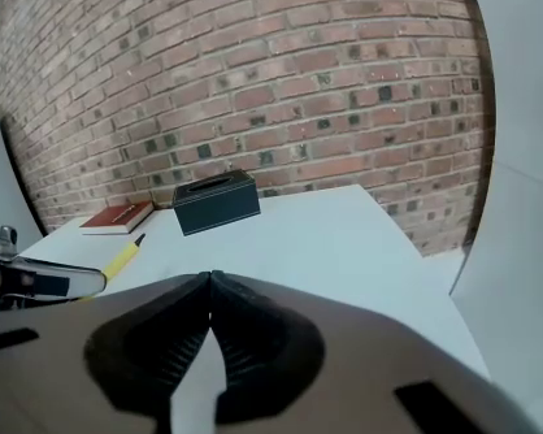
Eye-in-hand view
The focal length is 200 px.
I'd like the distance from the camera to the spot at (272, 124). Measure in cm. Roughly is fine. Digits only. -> 49
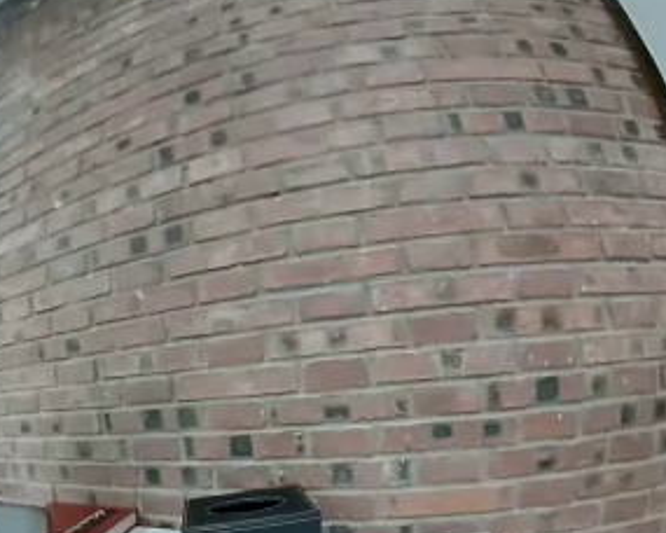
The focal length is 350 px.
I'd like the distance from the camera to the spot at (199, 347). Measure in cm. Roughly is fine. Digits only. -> 58
